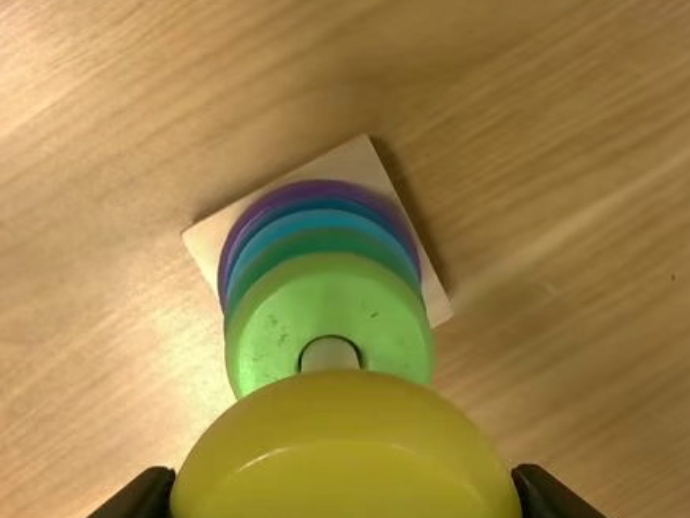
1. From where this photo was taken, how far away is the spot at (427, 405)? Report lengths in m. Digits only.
0.079
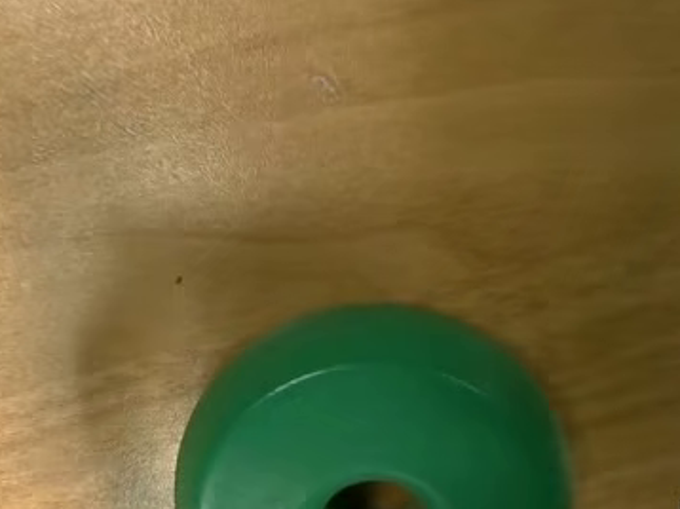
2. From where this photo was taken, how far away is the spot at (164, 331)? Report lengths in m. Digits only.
0.117
